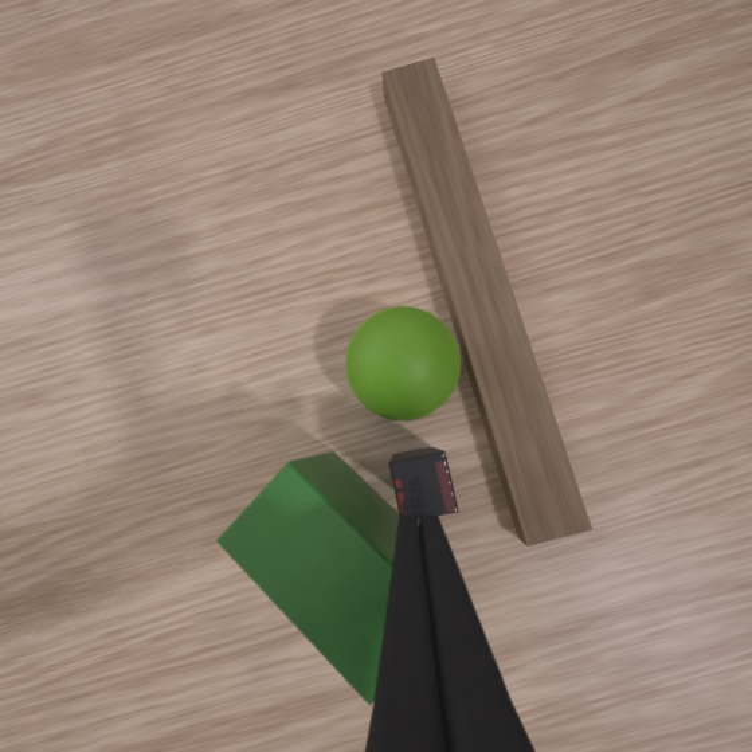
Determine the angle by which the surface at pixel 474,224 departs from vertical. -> 90 degrees
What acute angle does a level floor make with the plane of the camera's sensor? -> 9 degrees
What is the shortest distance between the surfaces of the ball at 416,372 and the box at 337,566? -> 30 mm
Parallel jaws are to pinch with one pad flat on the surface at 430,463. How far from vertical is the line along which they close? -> 1 degree
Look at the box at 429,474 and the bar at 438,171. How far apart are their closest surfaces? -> 31 mm
